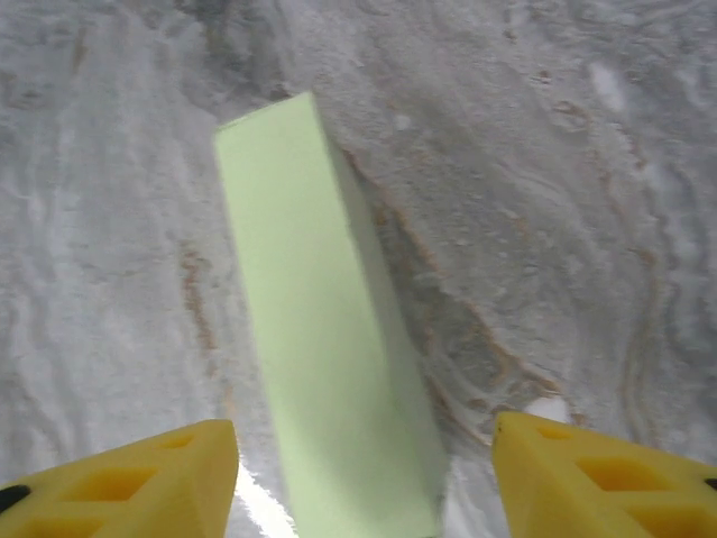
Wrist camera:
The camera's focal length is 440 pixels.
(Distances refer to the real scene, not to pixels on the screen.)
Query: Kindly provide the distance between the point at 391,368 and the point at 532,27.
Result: 233 millimeters
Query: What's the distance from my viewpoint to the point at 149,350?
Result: 263 millimeters
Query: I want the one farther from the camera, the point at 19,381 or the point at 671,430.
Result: The point at 19,381
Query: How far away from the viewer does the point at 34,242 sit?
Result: 302 millimeters
